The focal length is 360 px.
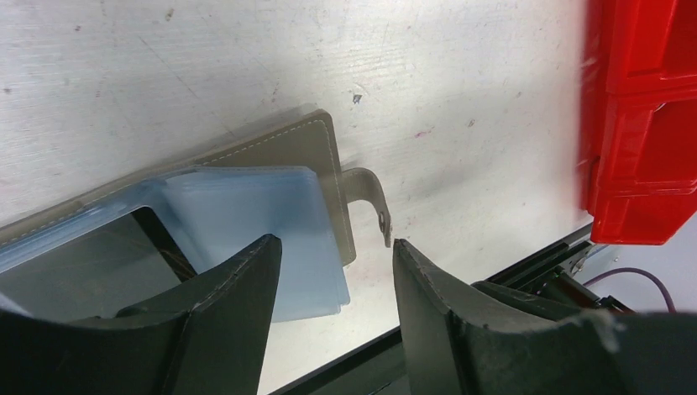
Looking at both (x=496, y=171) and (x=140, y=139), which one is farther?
(x=496, y=171)

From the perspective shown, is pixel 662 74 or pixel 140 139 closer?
pixel 140 139

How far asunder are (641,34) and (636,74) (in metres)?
0.030

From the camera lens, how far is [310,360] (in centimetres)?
28.2

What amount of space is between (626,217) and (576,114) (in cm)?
18.6

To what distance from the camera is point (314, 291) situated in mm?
181

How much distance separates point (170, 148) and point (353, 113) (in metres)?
0.085

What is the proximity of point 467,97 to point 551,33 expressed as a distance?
0.238ft

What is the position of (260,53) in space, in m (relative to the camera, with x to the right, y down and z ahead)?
(-0.034, -0.056, 0.141)

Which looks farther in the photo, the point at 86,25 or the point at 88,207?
the point at 88,207

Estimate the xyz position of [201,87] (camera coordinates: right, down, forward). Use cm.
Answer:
(-5.5, -4.1, 13.6)

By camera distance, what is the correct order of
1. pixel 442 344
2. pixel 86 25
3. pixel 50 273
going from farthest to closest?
pixel 50 273 > pixel 86 25 > pixel 442 344

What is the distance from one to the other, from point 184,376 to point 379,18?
15.3 centimetres

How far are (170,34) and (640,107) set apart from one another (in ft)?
0.979

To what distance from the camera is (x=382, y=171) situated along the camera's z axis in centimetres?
21.4

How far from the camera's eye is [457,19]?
18.4 cm

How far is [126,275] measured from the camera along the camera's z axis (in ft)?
0.478

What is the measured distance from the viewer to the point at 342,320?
27.6cm

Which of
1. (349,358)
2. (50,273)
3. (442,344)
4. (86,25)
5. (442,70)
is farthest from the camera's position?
(349,358)

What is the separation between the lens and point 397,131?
202 mm

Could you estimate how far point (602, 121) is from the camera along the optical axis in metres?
0.307

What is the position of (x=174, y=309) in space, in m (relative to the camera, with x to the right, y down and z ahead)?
(-0.036, 0.023, 0.074)

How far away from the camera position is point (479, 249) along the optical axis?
0.339 m
